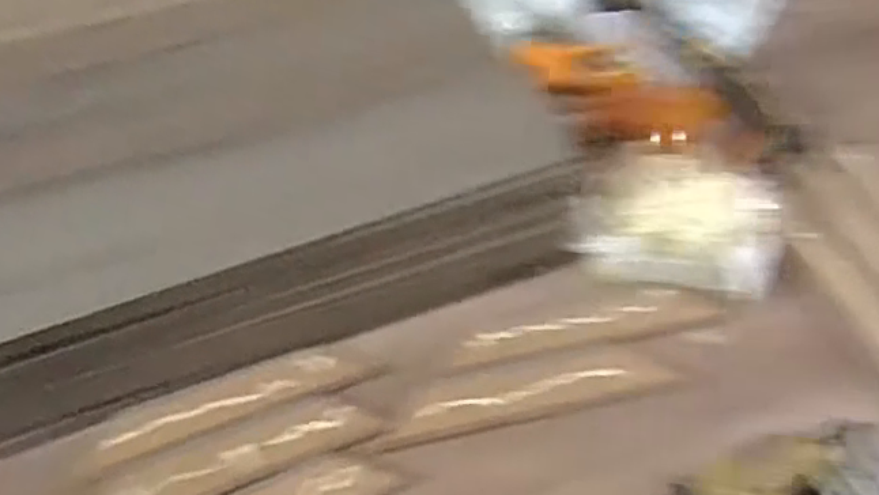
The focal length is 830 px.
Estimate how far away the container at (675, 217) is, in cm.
66.9
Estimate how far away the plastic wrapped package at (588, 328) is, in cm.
63.7
